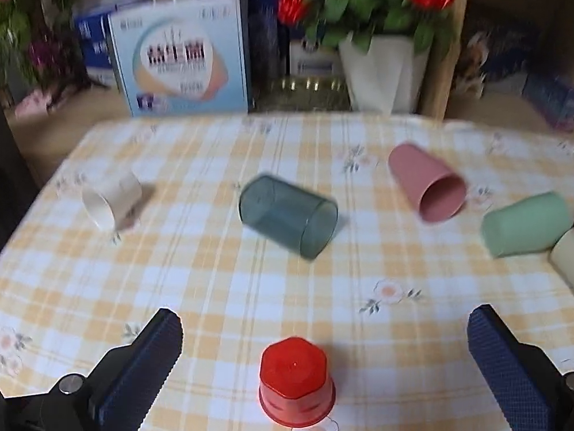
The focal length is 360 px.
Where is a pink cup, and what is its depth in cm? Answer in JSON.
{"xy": [426, 182], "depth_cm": 39.4}
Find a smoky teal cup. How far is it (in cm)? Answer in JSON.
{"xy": [288, 217], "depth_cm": 35.2}
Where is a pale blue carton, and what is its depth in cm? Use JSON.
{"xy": [184, 56], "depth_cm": 60.0}
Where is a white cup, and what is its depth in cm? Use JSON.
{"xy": [113, 199], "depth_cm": 37.9}
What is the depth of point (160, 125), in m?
0.598
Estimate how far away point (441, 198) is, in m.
0.448
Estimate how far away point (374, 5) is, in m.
0.429
